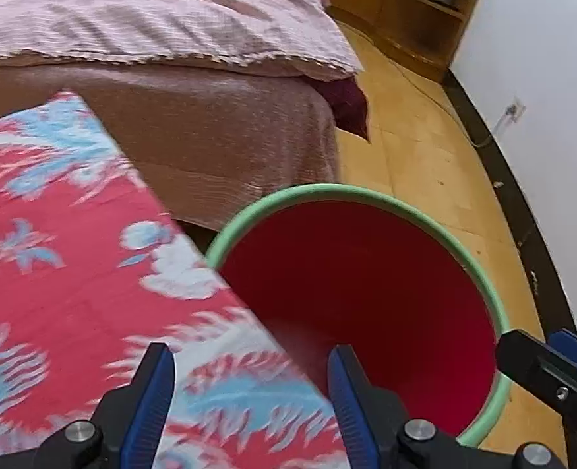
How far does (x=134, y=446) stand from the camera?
72 millimetres

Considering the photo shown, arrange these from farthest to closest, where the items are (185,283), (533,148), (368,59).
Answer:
1. (368,59)
2. (533,148)
3. (185,283)

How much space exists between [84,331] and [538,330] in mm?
1235

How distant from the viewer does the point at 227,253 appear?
304 millimetres

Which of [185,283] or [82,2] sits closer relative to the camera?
[185,283]

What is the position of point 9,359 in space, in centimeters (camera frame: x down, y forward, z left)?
(6.4, 16.8, 14.5)

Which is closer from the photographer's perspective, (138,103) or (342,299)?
(342,299)

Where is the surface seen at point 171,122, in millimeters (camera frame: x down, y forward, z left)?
(-193, 653, 197)

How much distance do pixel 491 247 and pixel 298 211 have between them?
1.126m

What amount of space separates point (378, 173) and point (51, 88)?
1039 mm

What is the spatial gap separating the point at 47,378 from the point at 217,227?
23.94 inches

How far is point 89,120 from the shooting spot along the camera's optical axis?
319 millimetres

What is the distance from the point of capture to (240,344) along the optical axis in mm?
209

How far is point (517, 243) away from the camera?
128.4 cm

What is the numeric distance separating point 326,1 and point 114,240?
88.87 inches

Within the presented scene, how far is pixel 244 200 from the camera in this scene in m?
0.741

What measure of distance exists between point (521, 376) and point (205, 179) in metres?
0.650

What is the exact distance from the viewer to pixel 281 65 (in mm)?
627

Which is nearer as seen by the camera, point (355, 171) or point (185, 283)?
point (185, 283)

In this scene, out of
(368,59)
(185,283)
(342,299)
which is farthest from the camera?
(368,59)

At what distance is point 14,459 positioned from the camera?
6.2 centimetres

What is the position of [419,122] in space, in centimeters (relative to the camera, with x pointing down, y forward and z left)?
(-50.8, 172.7, -59.9)

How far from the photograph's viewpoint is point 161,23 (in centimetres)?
62.5
